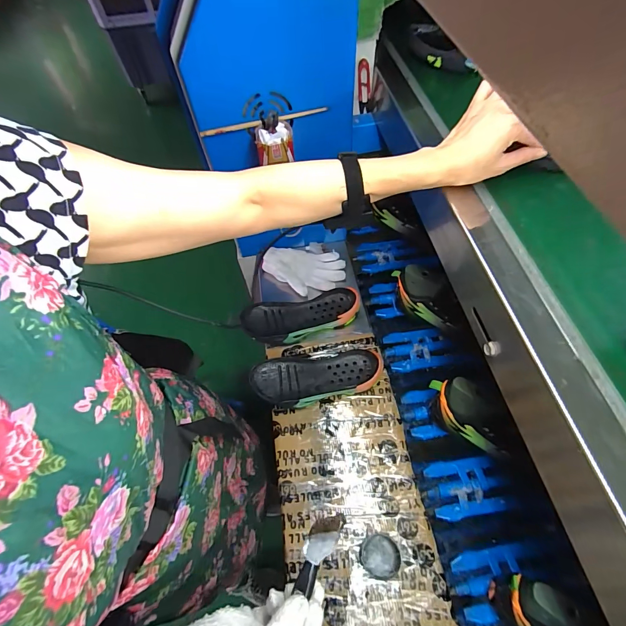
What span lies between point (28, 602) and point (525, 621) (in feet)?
1.93

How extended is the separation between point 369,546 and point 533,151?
0.60 metres

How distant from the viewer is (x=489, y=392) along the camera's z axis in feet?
1.90

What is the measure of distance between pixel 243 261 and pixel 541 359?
71.7 centimetres

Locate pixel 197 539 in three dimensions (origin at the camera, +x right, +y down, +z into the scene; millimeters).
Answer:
(-142, 279, 417)

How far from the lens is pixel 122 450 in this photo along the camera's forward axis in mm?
235

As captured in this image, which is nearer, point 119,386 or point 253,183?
point 119,386

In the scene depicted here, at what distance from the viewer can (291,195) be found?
1.301 feet

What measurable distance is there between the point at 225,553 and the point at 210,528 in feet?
0.68

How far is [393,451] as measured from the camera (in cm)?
62.6

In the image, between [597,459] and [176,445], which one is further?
[176,445]

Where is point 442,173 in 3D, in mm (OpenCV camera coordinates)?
(150, -161, 404)

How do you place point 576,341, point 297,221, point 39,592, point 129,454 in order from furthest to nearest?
point 297,221 > point 576,341 > point 129,454 > point 39,592

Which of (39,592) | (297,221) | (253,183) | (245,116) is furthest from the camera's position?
(245,116)

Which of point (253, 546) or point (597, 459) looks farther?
point (253, 546)

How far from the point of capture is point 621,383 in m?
0.31

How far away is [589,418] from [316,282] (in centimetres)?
60.7

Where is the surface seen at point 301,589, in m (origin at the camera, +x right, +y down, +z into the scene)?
(-0.012, 0.279, 0.343)

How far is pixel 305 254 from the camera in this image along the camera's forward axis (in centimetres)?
85.7

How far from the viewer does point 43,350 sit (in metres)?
0.20

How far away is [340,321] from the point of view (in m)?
0.74

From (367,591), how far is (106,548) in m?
0.45

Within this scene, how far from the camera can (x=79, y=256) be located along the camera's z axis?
23.1 cm
